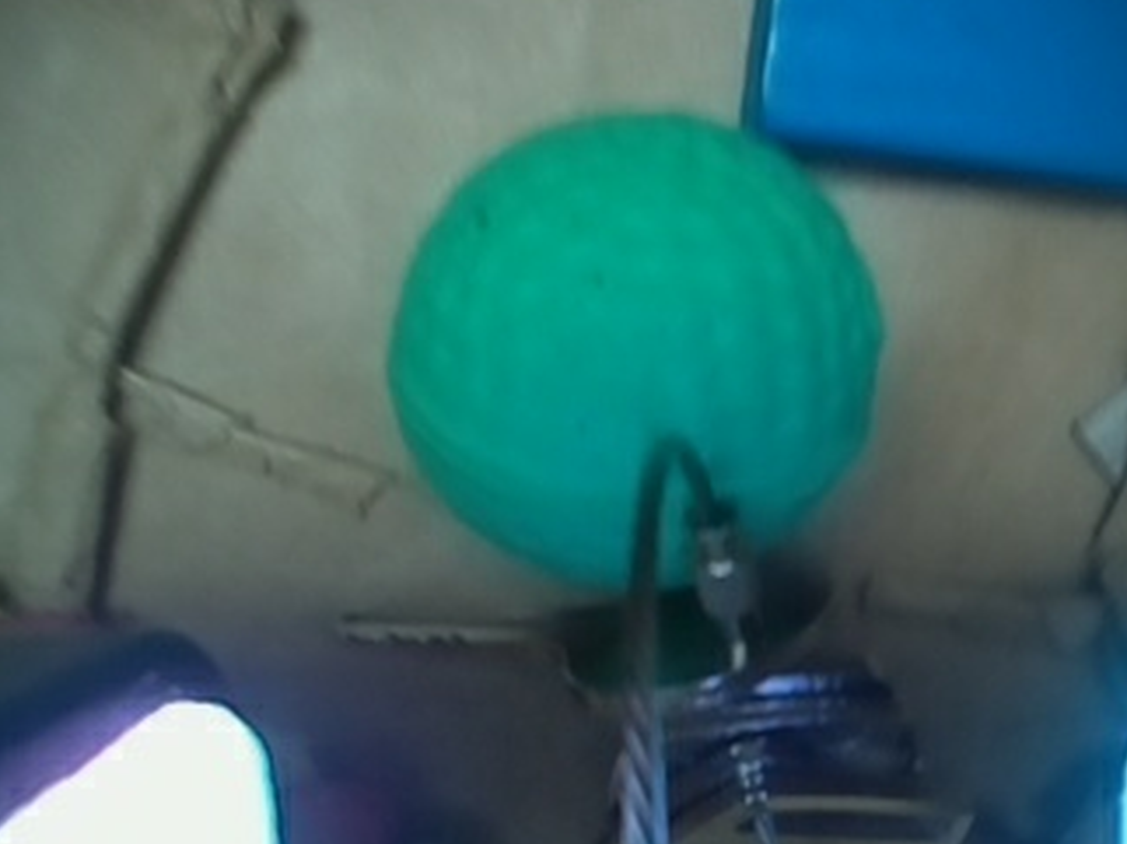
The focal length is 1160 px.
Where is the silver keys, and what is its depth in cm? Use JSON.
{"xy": [764, 723], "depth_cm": 9.0}
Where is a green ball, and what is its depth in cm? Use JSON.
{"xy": [631, 337], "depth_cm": 8.2}
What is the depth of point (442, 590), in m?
0.115
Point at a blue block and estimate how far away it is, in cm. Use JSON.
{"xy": [1079, 15], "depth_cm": 10.4}
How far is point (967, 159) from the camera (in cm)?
10.5
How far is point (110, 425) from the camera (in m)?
0.110
